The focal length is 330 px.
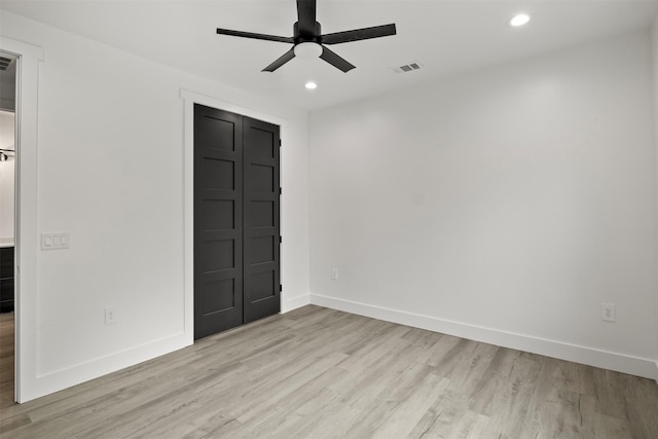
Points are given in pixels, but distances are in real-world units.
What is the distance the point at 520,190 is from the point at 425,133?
3.79ft

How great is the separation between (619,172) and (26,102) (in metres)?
4.48

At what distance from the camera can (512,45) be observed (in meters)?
2.78

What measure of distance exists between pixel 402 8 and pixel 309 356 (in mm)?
2875

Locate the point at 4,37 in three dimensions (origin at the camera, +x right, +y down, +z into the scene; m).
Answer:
(-2.18, -1.23, 2.21)

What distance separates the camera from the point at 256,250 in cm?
397

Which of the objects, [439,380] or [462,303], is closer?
[439,380]

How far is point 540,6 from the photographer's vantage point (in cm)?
226

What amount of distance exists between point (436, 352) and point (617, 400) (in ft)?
4.14

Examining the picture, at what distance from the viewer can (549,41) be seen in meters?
2.71

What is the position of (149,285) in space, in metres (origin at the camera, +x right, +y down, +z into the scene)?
(-1.63, 0.60, 2.97)

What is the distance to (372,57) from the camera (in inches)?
118

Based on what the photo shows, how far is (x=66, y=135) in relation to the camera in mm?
2494

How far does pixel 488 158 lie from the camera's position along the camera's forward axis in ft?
10.6

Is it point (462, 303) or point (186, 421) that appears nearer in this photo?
point (186, 421)

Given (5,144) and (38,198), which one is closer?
(38,198)

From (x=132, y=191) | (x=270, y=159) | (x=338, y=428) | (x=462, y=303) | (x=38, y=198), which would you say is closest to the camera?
(x=338, y=428)

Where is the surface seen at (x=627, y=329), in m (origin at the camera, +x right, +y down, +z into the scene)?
(2.37, 0.87, 2.60)

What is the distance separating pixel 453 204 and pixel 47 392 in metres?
3.79

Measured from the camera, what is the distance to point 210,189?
11.3ft

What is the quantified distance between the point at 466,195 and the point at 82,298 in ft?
11.6

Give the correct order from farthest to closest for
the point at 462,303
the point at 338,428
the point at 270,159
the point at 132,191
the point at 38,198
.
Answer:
the point at 270,159, the point at 462,303, the point at 132,191, the point at 38,198, the point at 338,428

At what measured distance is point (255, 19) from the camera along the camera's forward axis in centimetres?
239
